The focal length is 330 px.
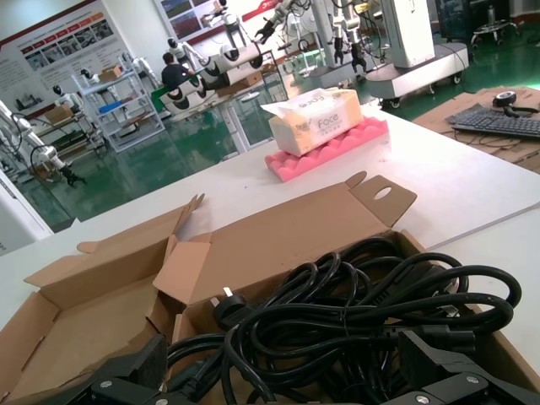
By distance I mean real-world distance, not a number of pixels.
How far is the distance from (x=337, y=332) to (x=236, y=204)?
41.3 cm

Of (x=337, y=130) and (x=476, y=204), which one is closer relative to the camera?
(x=476, y=204)

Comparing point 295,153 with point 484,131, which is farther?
point 484,131

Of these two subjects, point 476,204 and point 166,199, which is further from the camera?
point 166,199

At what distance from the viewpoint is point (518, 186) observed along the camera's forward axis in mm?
370

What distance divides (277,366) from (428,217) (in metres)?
0.244

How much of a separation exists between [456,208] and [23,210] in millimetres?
2727

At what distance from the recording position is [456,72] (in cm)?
219.8

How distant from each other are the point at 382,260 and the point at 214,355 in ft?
0.541

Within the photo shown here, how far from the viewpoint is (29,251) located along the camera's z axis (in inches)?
35.70

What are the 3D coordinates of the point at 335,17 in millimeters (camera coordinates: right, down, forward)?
(455, -1327, 2330)

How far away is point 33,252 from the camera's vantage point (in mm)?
886

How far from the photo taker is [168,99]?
80.29 inches

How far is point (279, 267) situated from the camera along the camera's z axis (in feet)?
1.143

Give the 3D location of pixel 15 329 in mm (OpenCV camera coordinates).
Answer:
(-359, 176, 458)

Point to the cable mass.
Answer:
(363, 321)

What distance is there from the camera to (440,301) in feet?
0.703

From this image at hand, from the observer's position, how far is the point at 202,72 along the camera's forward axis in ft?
6.261
